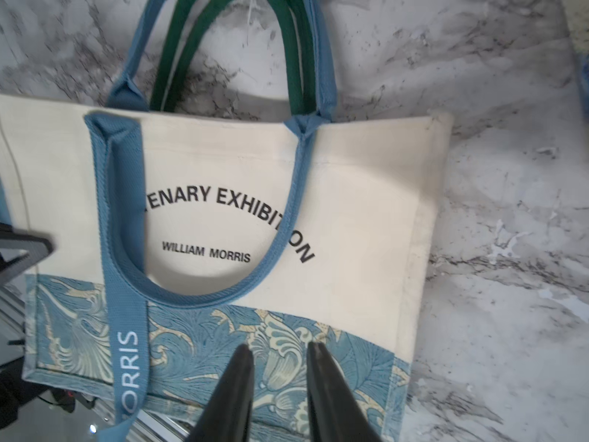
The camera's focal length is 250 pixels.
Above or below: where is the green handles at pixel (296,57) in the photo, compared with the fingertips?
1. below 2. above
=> 2. above
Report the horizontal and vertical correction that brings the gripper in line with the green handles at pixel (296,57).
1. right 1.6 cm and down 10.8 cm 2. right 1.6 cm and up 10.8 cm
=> 2. right 1.6 cm and up 10.8 cm
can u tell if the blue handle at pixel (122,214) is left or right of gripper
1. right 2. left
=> 2. left
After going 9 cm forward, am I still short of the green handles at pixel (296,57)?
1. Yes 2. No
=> 1. Yes
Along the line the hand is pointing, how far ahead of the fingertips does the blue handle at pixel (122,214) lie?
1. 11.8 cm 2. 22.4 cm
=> 1. 11.8 cm
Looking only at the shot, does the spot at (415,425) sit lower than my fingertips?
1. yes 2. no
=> 1. yes
